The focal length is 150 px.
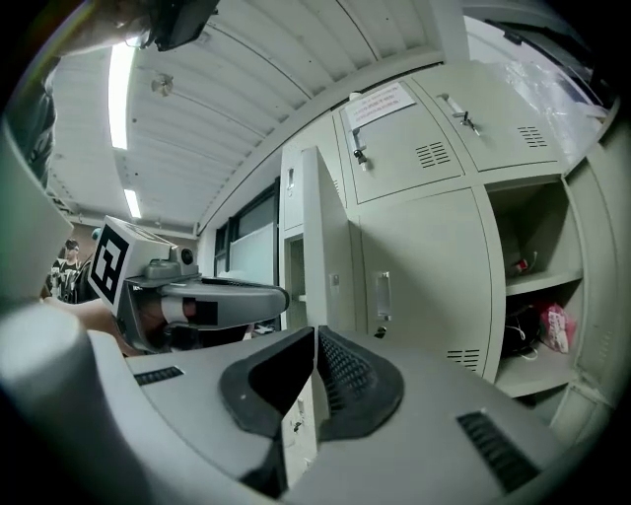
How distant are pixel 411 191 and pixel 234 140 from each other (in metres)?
2.10

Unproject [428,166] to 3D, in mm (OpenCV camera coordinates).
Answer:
(248, -193, 255)

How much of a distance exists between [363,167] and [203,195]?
322.5 cm

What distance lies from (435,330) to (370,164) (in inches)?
16.27

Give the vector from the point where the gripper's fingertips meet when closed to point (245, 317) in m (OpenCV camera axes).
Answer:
(-0.050, -0.002, 0.001)

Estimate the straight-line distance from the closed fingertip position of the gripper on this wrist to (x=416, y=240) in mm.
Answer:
277

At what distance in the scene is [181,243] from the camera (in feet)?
10.59

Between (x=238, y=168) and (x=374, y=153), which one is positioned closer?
(x=374, y=153)

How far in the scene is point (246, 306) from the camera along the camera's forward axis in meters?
0.11

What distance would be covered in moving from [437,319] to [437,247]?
139 millimetres

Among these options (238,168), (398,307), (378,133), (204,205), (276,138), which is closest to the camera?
(398,307)

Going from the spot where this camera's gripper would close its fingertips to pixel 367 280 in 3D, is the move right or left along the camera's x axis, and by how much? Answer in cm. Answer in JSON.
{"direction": "right", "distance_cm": 12.3}

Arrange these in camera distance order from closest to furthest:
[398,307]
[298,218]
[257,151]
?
[398,307]
[298,218]
[257,151]

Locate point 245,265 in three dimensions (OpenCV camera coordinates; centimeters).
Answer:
(-111.5, 19.3, 223.9)

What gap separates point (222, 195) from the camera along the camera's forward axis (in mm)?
2341

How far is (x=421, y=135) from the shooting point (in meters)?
0.26

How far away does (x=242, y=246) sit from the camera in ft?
7.95

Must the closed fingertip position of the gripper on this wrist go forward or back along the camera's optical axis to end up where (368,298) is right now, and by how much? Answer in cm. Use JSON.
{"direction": "forward", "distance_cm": 21.3}

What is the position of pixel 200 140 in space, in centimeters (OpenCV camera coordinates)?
(-141.2, -138.5, 128.3)

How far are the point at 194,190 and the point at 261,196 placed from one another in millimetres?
1417

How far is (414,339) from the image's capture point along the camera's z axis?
244mm

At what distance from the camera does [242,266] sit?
2322 mm

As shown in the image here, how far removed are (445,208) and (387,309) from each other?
238 millimetres

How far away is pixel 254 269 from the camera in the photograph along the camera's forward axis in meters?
2.05

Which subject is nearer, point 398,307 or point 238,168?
point 398,307

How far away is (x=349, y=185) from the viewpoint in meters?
0.38

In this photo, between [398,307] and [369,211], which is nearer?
[398,307]
